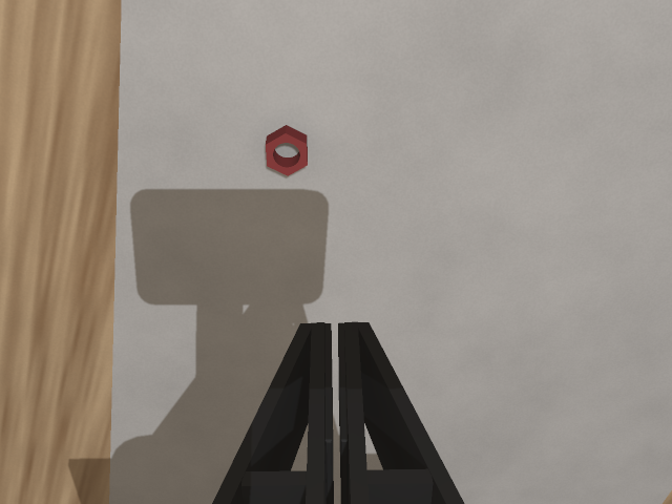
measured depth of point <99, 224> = 9 inches
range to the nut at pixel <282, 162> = 9 inches
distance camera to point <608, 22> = 8 inches
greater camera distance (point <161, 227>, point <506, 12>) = point <161, 227>
